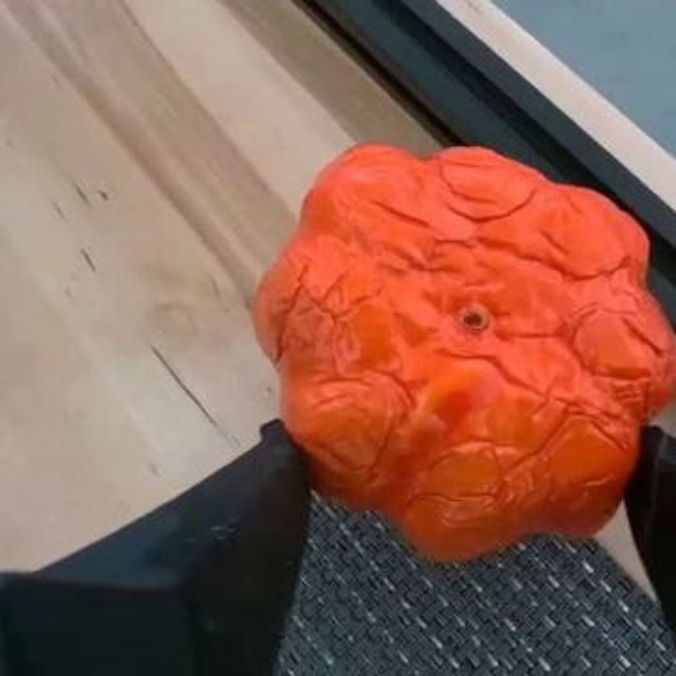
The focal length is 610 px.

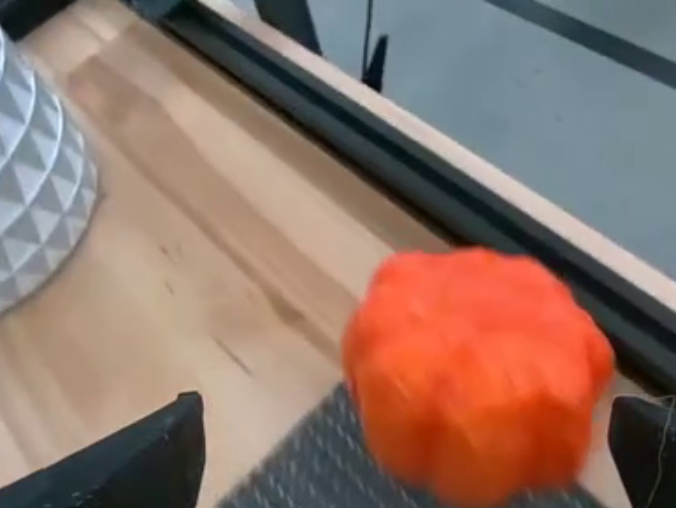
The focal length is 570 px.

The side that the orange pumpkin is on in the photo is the right.
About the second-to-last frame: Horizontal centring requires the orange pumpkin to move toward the left.
